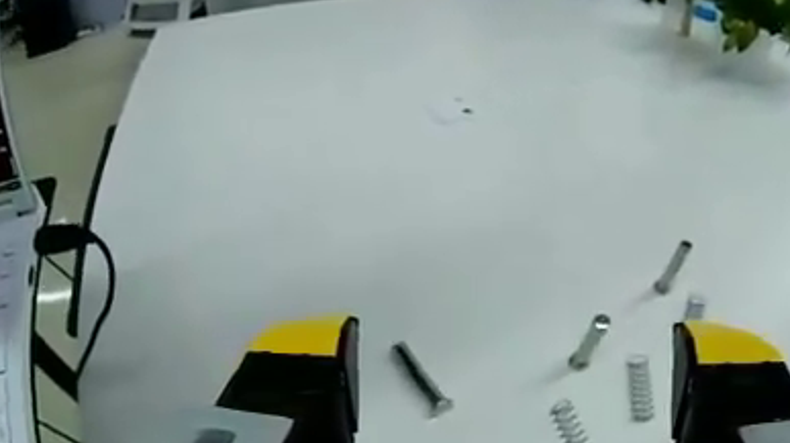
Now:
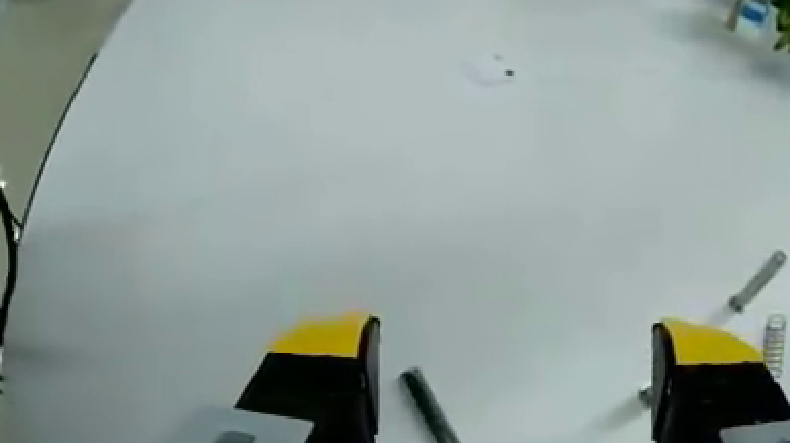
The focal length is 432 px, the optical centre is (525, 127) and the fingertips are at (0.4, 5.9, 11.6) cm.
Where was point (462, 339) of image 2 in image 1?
[436, 322]
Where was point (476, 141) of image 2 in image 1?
[444, 172]
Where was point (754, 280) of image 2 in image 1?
[671, 265]
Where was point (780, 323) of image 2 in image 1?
[700, 301]
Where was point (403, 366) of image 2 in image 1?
[391, 342]
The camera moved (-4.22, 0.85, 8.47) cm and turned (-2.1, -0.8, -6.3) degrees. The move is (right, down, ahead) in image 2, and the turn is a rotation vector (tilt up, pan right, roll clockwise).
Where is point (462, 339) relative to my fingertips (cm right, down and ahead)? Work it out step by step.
Same point in image 1: (436, 322)
Lens distortion: large, but it has little effect on this depth
Corrected for the turn = (436, 322) rotated by (2.1, 0.8, 6.3) degrees = (424, 292)
Shift in y = 292 - 339 = -47 px
Pixels from centre = 292 - 127 = 165 px
Depth = (focal length × move down - pixels from centre × move ahead) / shift = (432 × 0.85 - 165 × 8.47) / (-47) = (367.2 - 1397.55) / (-47) = -1030.35 / (-47) = 21.9 cm
Right of the camera ≈ -3.5 cm
Down from the camera ≈ 11.8 cm
Offset = (right, down, depth) - fingertips = (-3.5, 11.8, 21.9) - (0.4, 5.9, 11.6) = (-3.9, 5.9, 10.3) cm
Between the fingers? no
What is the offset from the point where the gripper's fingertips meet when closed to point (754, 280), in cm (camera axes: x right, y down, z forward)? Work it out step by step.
Same point in image 1: (671, 265)
Lens distortion: too large to triangulate
Depth by eye ≈ 26.2 cm
Right of the camera ≈ 16.2 cm
Down from the camera ≈ 10.9 cm
Offset = (right, down, depth) - fingertips = (16.2, 10.9, 26.2) - (0.4, 5.9, 11.6) = (15.8, 5.0, 14.6) cm
Between the fingers? no
